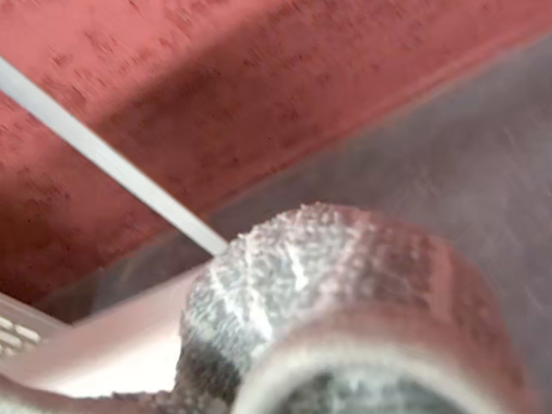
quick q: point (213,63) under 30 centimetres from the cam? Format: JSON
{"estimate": false}

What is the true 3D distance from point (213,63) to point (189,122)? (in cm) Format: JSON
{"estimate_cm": 7.7}

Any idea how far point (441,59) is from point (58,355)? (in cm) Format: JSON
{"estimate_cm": 41.6}

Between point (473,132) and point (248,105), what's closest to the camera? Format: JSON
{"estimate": "point (473,132)"}

